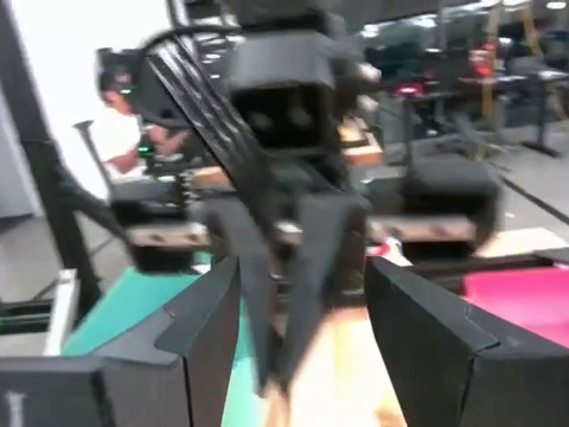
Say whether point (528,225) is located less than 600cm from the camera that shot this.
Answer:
Yes.
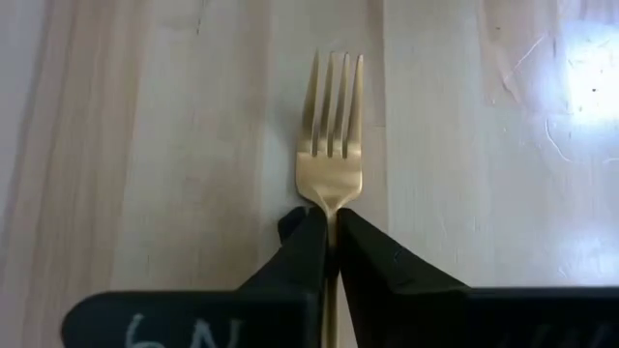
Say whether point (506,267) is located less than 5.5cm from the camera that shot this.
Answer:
No.
